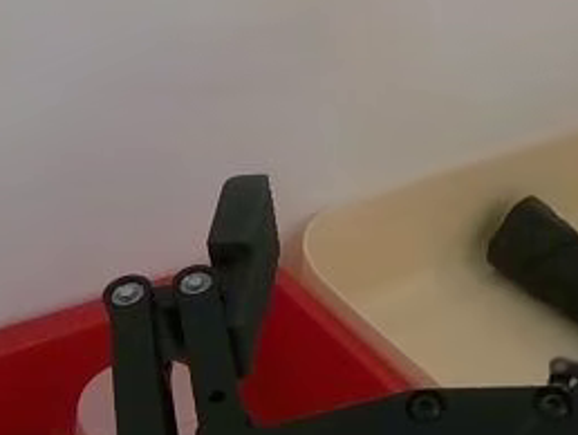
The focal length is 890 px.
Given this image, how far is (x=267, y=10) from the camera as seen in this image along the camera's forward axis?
0.394 meters

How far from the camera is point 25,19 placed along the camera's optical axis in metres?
0.323

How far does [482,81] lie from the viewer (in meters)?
0.525

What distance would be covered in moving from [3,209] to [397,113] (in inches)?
8.70

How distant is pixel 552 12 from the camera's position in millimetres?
530

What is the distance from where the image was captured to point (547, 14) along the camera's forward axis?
52.8 centimetres

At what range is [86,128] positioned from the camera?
1.195 feet

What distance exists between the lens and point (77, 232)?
15.22 inches

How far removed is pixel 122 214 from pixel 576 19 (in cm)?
32.2

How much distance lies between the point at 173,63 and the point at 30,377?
0.141 meters

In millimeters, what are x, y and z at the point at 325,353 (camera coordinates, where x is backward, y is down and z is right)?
(-421, 62, 18)

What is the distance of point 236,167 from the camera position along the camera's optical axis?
1.415 feet

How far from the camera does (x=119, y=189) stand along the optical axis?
1.283ft

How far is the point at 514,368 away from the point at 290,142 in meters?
0.226

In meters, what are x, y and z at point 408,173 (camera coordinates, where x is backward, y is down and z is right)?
(-0.530, -0.026, 0.073)

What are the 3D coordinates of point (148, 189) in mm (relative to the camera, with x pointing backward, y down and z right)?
(-402, -13, -60)

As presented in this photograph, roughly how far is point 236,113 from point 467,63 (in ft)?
0.541

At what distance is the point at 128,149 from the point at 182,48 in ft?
0.157
